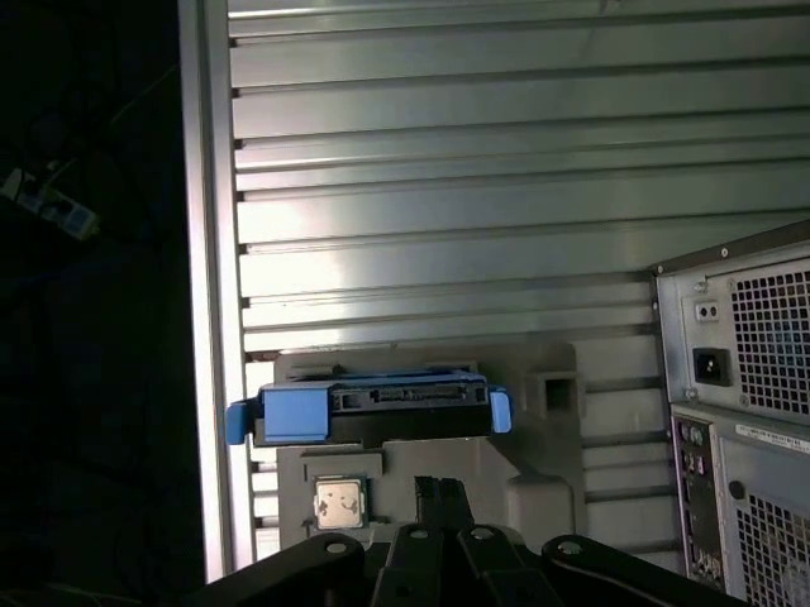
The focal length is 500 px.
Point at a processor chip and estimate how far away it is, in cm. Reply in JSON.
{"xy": [339, 503], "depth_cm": 33.9}
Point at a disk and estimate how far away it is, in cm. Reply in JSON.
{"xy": [373, 407], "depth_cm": 21.0}
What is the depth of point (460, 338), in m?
0.367
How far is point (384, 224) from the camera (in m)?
0.370
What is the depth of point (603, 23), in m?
0.380
